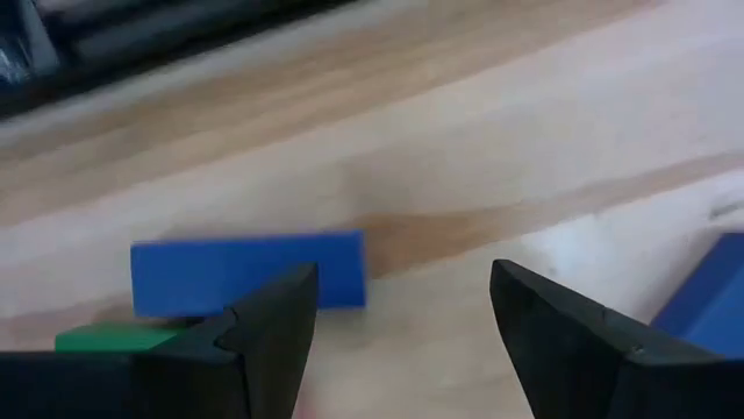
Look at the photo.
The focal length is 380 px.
wrist cam says up or down from the tool axis for the green block at [116, 338]? down
Looking at this frame, should the TCP go left to align with the purple block at [243, 274]? Yes or no? yes
Where's the green block at [116, 338] relative to the claw, left or right? left
How much more must the gripper move forward for its fingers to be level with the green block at [116, 338]? Measure in mm. A rough figure will do. Digits only. 9
From the fingertips, how far forward (along the gripper axis) is the purple block at [243, 274]? Measure in mm. A rough figure will do. Digits only. 16
